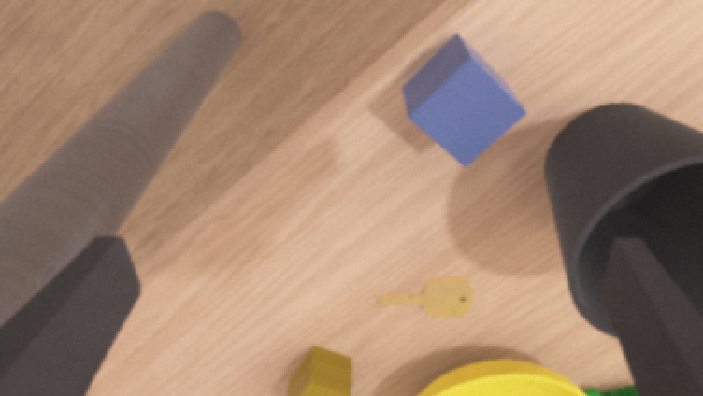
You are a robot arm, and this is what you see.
**What's the depth to the cube at (460, 101)? No need to be exact.**
20 cm

**Estimate the true distance between the cup at (677, 213) and the key at (438, 297). No need to be exact.**
13 cm

**Tell me the distance between the block at (318, 387) and the cube at (460, 101). No need to be exact.**
18 cm

